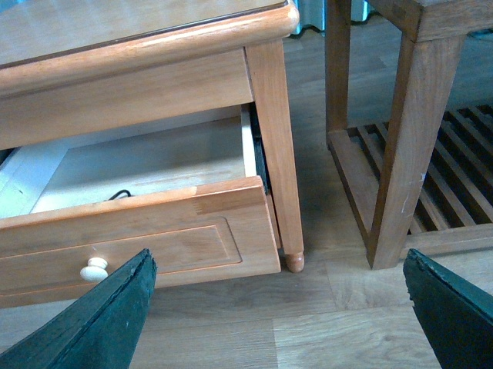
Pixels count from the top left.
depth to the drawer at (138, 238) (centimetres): 29.4
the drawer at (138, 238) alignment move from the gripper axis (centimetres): 11.3 left, 12.0 down
